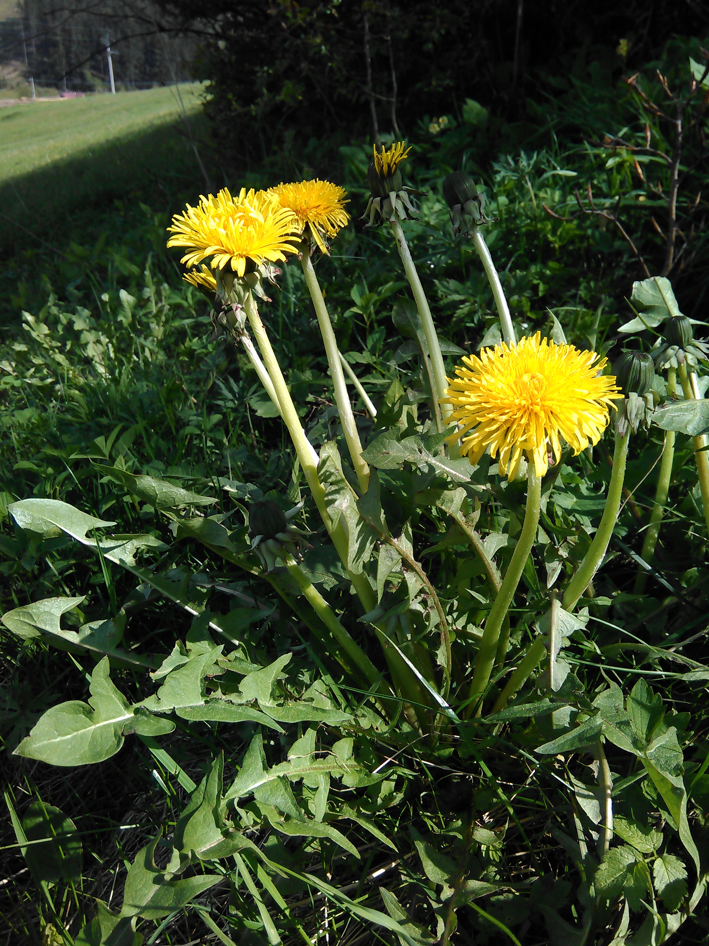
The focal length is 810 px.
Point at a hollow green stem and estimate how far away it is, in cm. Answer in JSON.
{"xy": [506, 592], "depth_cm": 22.0}
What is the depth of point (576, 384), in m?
0.20
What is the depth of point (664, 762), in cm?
21.0
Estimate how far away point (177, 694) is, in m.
0.22
